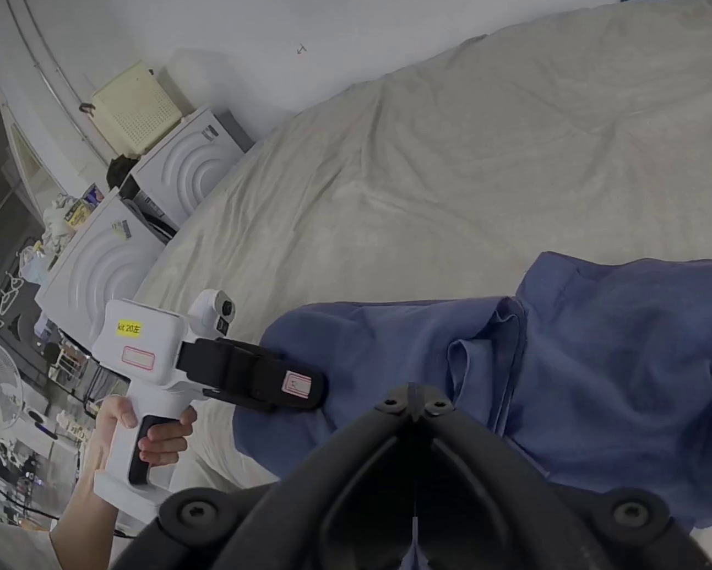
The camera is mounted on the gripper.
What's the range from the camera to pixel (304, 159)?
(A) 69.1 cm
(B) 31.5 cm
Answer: (A)
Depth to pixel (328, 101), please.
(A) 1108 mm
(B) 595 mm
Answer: (A)
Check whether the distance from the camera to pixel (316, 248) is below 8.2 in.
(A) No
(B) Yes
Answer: (A)
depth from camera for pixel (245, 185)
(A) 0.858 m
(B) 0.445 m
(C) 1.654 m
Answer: (A)
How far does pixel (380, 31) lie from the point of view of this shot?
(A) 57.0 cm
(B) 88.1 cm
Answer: (B)
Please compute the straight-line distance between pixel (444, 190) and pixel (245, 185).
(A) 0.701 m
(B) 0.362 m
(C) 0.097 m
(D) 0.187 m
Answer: (A)
